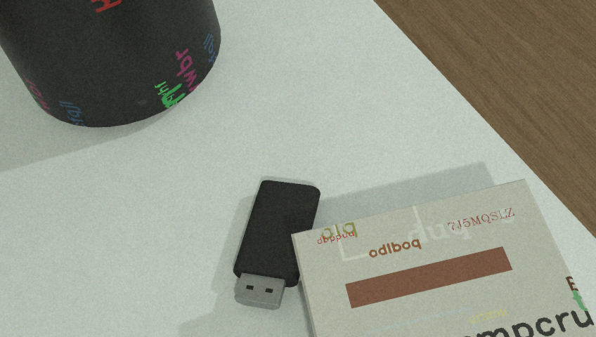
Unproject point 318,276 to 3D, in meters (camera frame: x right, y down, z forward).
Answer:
(0.006, 0.029, 0.202)

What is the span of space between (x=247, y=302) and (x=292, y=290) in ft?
0.049

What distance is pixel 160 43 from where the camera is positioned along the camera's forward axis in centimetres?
25.4

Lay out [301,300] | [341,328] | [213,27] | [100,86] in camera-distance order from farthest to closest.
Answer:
[213,27]
[100,86]
[301,300]
[341,328]

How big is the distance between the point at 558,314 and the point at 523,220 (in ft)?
0.094

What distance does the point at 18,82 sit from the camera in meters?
0.303

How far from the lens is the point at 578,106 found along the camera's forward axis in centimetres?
124.9

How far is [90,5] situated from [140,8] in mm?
17

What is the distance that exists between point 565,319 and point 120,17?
15.9 cm

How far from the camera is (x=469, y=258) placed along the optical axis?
7.84 inches

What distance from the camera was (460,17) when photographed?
55.35 inches

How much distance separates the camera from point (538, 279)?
193 millimetres

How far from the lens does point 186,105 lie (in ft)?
0.931

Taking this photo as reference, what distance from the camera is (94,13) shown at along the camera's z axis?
232 millimetres

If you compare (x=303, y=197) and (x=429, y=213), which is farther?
(x=303, y=197)

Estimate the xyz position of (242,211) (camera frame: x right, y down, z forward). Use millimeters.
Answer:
(-19, 15, 252)

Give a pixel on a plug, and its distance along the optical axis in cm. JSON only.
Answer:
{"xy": [273, 242], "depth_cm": 23.4}

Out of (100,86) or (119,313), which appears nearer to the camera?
(119,313)
